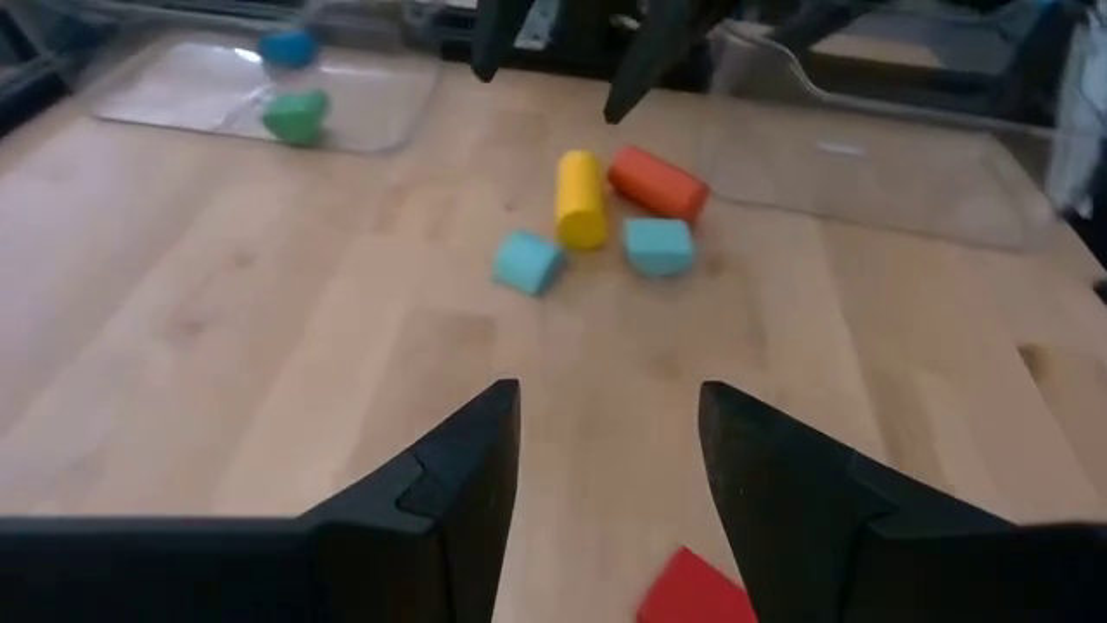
**Which direction should the small blue block located at <528, 256> be nudged, right or left, to bring it sideways toward the blue half-round block located at <286, 45> in the picture?**
Left.

**Suppose the photo fades out column by column, beginning on the right. Is the green block located at <294, 115> gone before the middle of the picture?**
No.

**If image x increased to the left instead, would the x of the blue half-round block located at <286, 45> minus the x of the red block located at <694, 596> be positive or negative?**
Positive.

**Suppose a lens blur is added that grows stronger with distance from the camera. Which of the small blue block located at <528, 256> or the red block located at <694, 596> would be more blurred?**
The small blue block.

**If the camera photo were rotated 360 degrees, which side of the green block located at <294, 115> would the red block located at <694, 596> appear on: left or right?**
Right.

